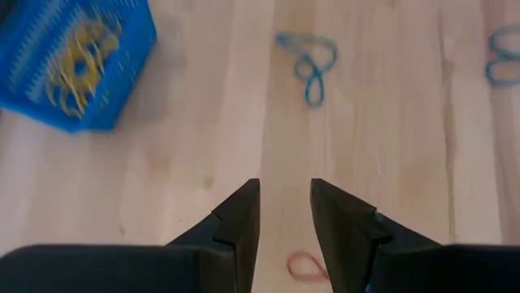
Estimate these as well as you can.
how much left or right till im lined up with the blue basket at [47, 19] 9.2 in to the left.
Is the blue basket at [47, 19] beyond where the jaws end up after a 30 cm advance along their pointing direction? No.
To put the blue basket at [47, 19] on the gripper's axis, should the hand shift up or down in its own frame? Up.
